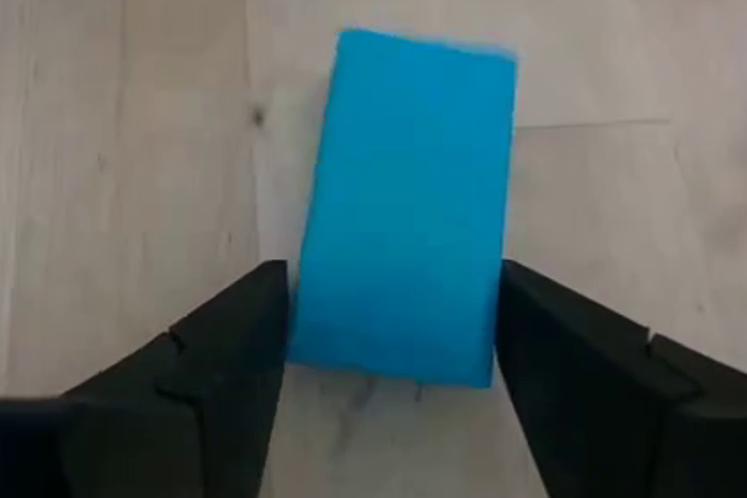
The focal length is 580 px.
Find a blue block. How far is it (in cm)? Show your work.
Location: (404, 200)
Opposite edges: (386, 376), (436, 42)
Size in the image = √((436 - 386)² + (376 - 42)²) = 338 px
Actual size ≈ 5.9 cm
Distance = focal length × actual size / size in the image = 580 × 5.9 / 338 = 10.1 cm
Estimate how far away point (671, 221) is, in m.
0.12
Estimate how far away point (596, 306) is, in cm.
8.3
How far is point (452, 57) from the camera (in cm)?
10.5
